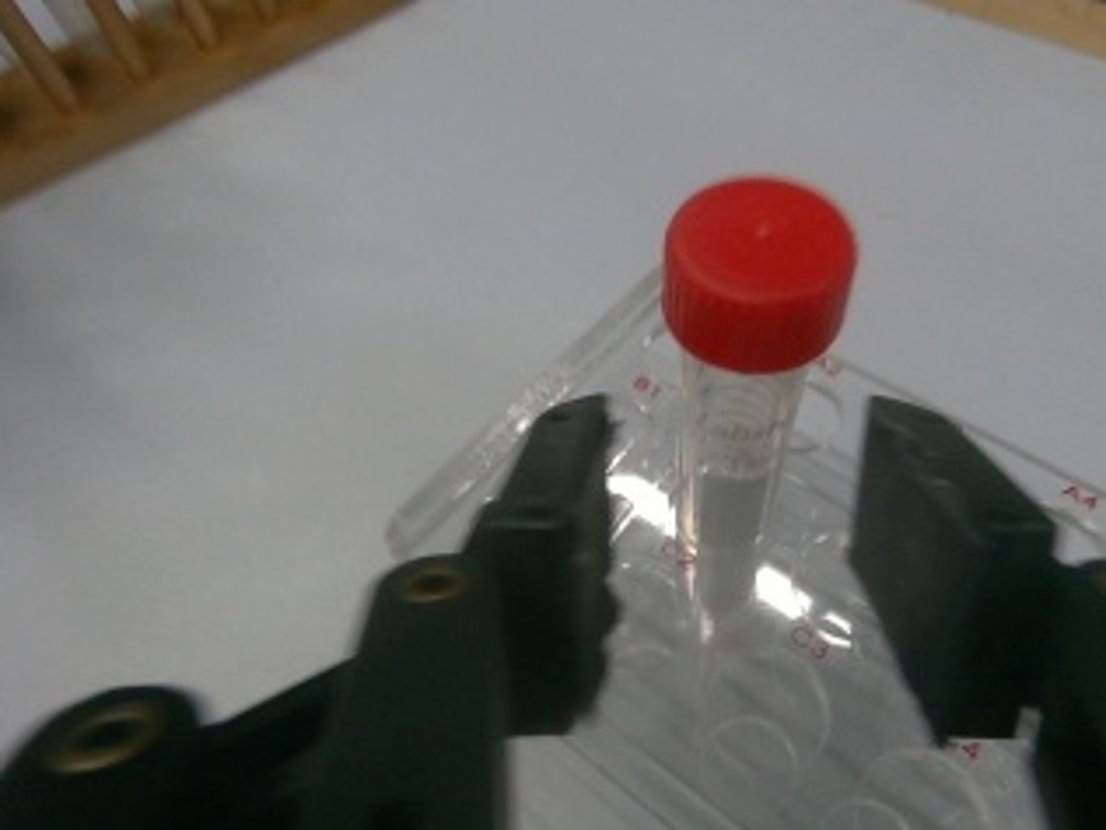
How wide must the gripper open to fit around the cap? 0.7 inches
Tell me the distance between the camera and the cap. 3.1 inches
